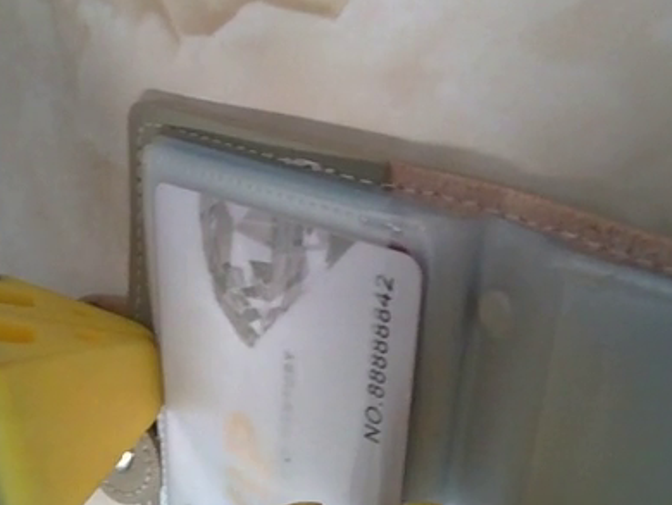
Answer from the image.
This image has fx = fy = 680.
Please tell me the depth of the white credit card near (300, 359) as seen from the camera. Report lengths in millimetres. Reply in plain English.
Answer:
The white credit card near (300, 359) sits 102 millimetres from the camera.
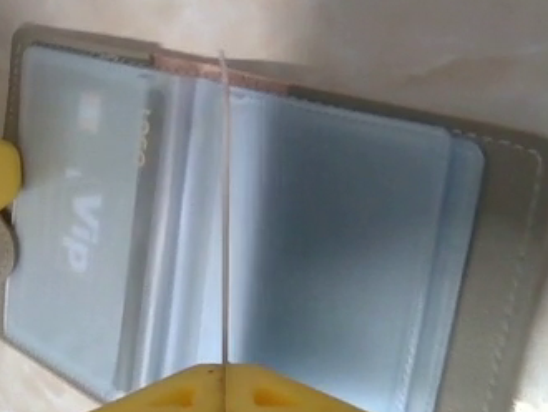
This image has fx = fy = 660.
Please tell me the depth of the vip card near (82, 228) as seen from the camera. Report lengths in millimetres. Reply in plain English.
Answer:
The vip card near (82, 228) sits 182 millimetres from the camera.
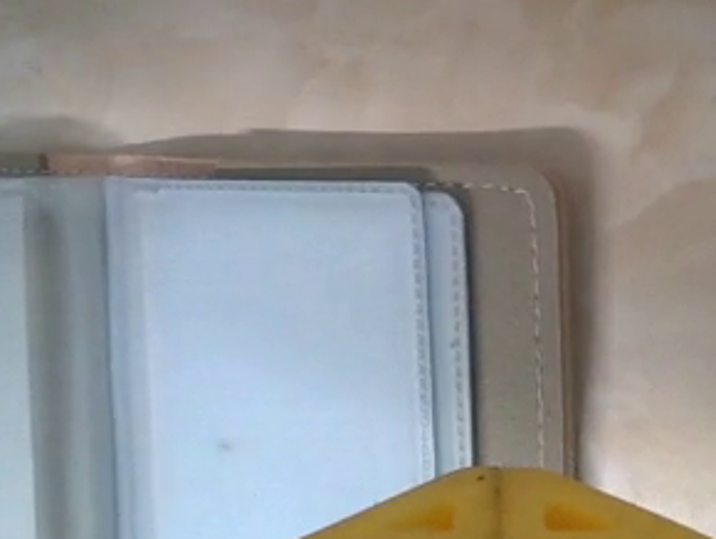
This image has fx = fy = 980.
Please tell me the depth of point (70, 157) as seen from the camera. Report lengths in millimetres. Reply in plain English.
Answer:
Point (70, 157) sits 182 millimetres from the camera.
